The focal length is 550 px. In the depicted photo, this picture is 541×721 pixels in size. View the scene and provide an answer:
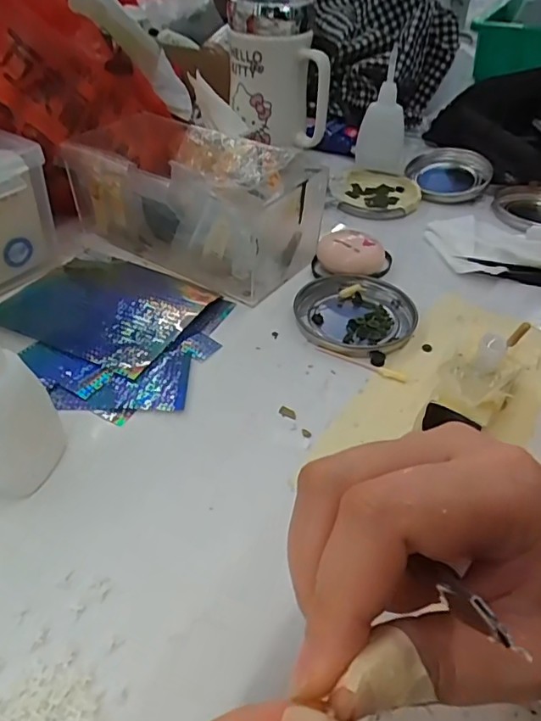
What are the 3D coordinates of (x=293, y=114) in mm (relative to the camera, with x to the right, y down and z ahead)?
(22, -234, 521)

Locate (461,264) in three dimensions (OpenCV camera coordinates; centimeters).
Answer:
(14.5, -7.3, 41.7)

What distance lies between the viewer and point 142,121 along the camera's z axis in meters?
0.45

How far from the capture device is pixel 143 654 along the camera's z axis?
208mm

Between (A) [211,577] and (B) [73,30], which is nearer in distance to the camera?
(A) [211,577]

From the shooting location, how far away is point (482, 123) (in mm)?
522

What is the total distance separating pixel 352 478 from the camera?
0.443 feet

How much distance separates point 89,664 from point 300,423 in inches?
5.81

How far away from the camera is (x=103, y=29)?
386mm

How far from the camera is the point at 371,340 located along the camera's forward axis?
34.9 cm

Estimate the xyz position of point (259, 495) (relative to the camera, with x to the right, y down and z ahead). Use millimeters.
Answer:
(-5, 65, 263)

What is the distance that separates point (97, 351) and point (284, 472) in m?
0.14

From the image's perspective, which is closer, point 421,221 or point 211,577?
point 211,577

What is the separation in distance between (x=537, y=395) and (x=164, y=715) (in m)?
0.25

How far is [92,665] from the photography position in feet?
0.67

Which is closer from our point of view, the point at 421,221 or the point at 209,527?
the point at 209,527

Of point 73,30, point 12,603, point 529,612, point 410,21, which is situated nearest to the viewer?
point 529,612

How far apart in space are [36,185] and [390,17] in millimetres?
478

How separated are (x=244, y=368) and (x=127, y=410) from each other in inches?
2.90

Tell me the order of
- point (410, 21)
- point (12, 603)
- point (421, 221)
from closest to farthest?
point (12, 603) → point (421, 221) → point (410, 21)

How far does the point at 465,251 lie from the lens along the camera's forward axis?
427 millimetres

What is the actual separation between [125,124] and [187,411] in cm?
26.6

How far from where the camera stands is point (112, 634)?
0.697ft
